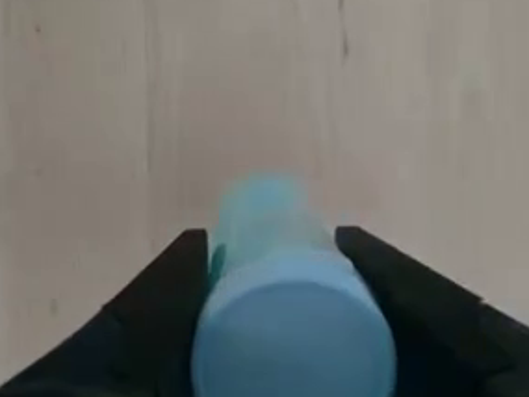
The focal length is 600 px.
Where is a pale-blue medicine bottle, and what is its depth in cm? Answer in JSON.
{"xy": [288, 344], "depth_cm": 7.3}
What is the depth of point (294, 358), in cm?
7.4
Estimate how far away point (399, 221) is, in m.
0.20
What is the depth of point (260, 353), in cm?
7.3
